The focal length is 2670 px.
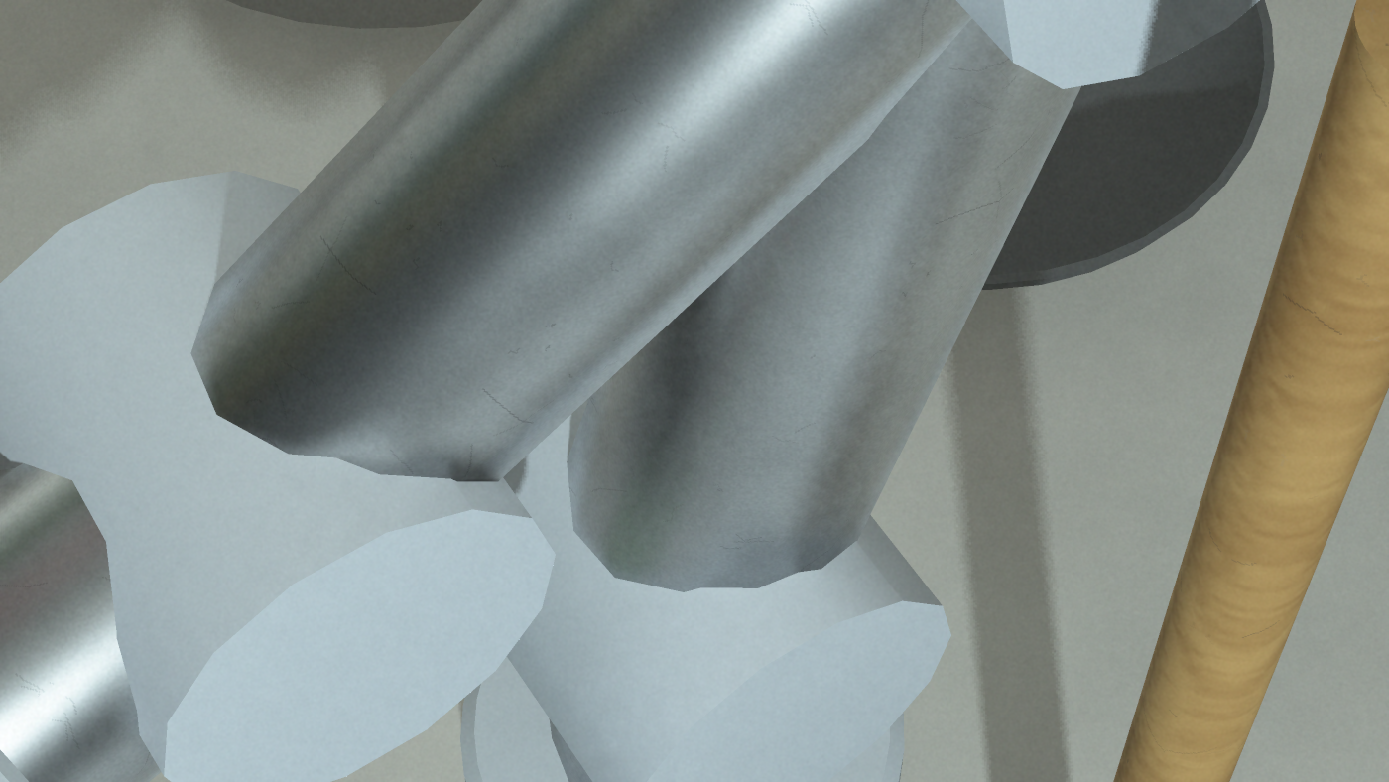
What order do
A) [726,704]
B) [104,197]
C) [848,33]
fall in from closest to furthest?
[848,33] < [726,704] < [104,197]

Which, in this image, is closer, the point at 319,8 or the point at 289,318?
the point at 289,318

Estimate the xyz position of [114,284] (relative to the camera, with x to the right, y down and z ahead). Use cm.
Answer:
(-11.6, -2.1, 53.3)

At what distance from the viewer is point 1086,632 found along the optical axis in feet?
2.487

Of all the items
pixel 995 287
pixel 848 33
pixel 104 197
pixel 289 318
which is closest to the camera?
pixel 848 33

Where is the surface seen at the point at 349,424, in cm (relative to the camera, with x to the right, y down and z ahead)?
(-6.6, 0.6, 50.7)

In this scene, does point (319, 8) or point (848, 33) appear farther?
point (319, 8)

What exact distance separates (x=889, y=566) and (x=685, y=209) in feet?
0.499

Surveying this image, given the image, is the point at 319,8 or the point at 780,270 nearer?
the point at 780,270

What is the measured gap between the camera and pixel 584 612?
1.955 feet

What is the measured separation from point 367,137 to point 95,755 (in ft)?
0.438

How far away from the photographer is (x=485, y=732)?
70.5 cm

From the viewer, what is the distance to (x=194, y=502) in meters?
0.510

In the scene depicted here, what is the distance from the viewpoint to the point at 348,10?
858 millimetres

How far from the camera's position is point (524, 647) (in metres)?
0.614

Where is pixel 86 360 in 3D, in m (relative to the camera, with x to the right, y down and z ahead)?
(-0.121, -0.006, 0.529)

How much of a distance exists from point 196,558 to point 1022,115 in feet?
0.578

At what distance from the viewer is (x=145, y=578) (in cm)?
51.2

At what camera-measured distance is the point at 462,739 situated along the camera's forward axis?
0.708 m

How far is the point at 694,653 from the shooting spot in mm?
581

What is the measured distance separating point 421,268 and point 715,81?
0.069m

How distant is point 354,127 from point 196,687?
1.236 ft

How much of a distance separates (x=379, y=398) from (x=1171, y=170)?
38.2 centimetres
